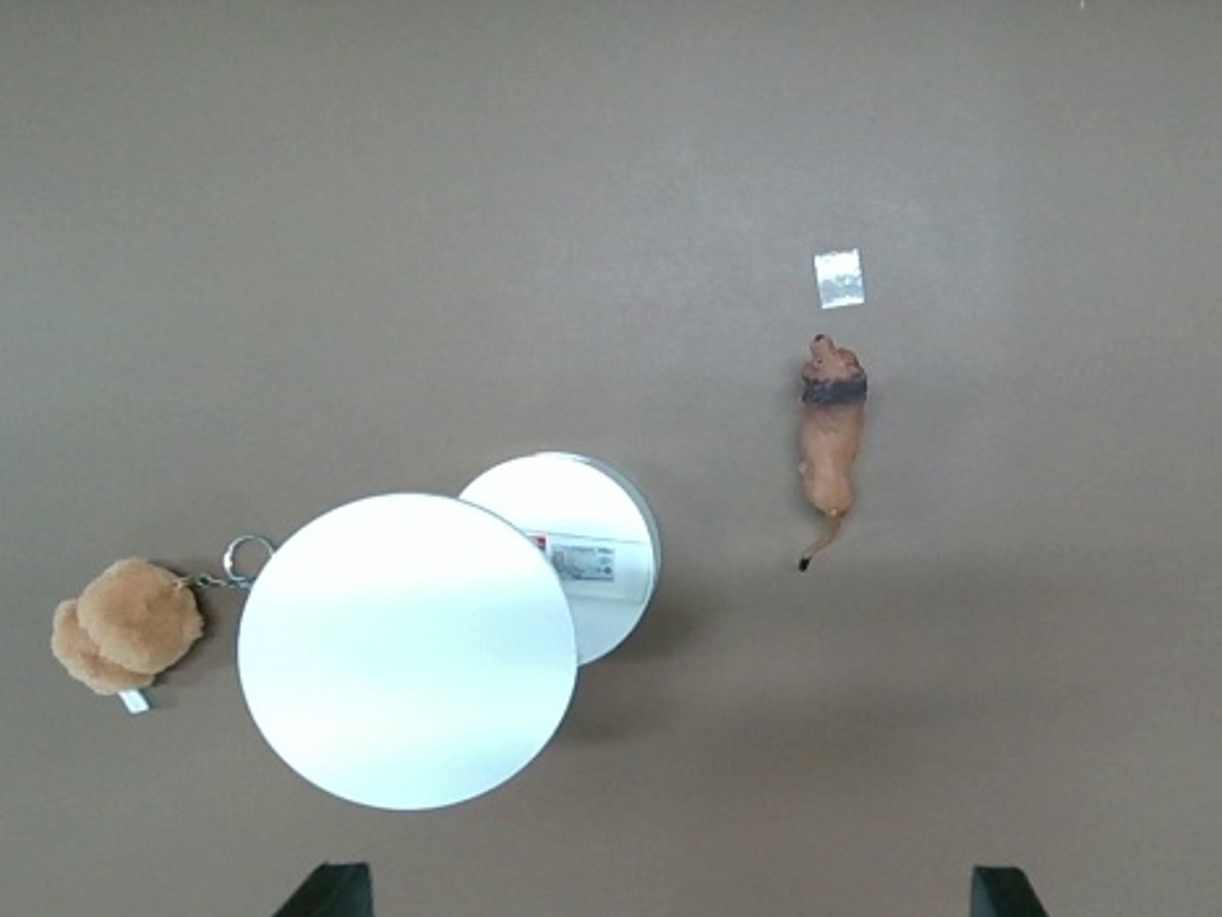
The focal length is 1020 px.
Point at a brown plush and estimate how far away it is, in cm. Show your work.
Location: (131, 625)
Endpoints: (70, 670), (186, 581)
Apparent size = √((186 - 70)² + (670 - 581)²) = 146 px
True size ≈ 7.8 cm
Depth = focal length · true size / apparent size = 1020 · 7.8 / 146 = 54.5 cm
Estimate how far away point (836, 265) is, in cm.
56.0
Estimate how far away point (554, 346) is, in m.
0.567
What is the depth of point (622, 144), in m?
0.553
